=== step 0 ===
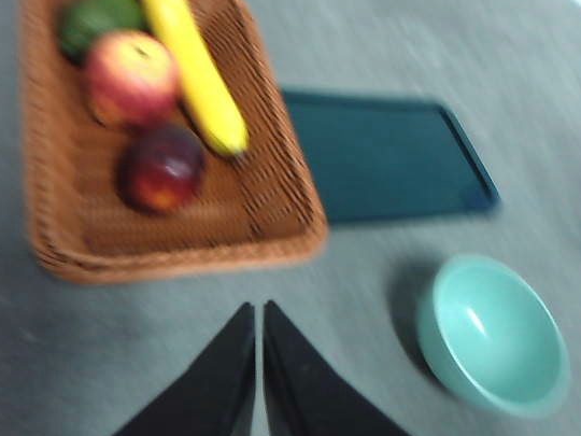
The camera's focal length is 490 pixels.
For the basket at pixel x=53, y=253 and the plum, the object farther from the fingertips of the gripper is the plum.
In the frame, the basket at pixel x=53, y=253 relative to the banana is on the left.
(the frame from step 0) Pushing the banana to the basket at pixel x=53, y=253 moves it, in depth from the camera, closer
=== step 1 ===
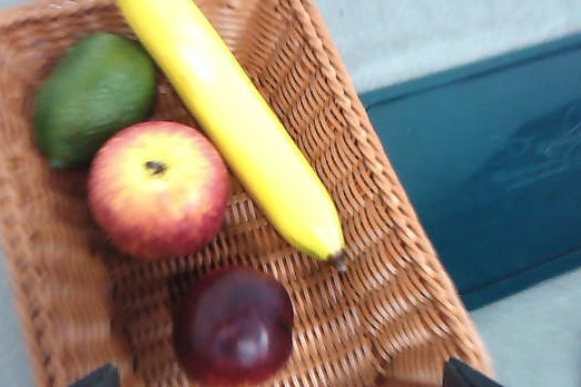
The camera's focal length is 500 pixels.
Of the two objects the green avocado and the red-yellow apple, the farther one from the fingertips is the green avocado.
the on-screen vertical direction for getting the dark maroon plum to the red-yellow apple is up
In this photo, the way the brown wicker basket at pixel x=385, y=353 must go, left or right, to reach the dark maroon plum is left.
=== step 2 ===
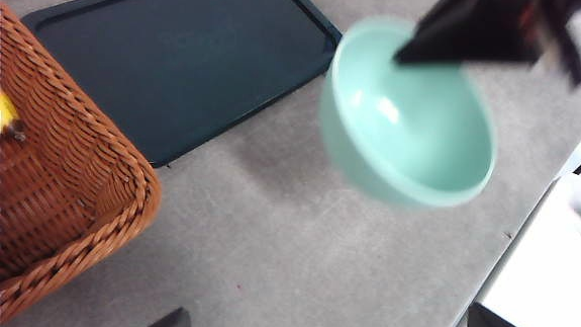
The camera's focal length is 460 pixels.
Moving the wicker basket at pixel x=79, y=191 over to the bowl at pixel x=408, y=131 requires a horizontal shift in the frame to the right.
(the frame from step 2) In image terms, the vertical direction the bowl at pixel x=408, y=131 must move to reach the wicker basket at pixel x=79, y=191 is down.
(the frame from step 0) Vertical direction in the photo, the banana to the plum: down.
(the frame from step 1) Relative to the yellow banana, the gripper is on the right.
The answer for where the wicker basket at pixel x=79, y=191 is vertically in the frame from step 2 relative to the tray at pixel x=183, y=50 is down.
